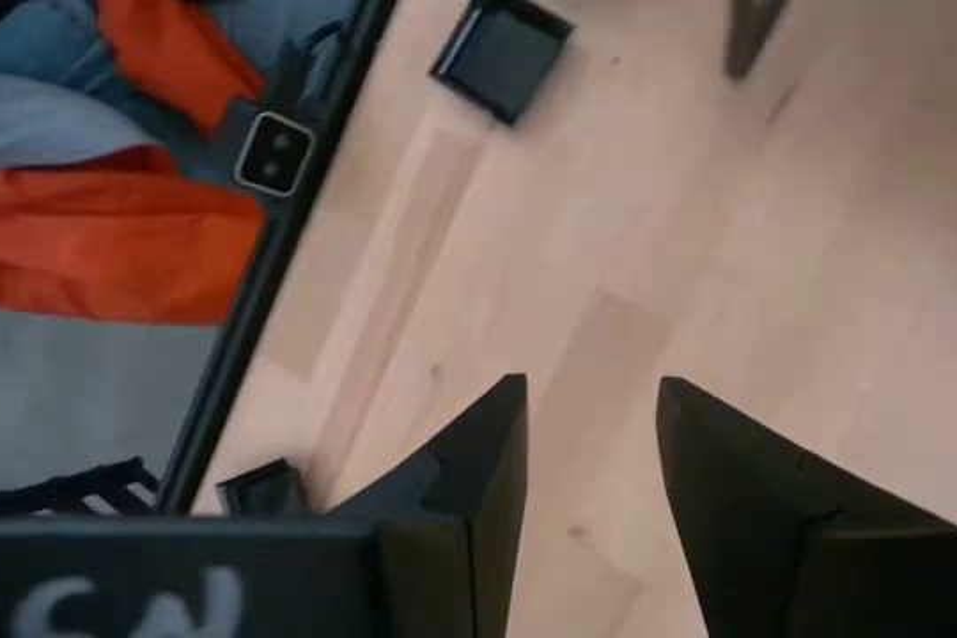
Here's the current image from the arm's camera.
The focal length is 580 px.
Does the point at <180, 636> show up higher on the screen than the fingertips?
No.
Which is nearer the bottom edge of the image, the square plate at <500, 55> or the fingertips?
The fingertips.
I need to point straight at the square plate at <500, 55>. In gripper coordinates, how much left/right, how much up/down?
Left by 0.030 meters, then up by 0.078 meters.
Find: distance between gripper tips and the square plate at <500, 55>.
0.266 meters.
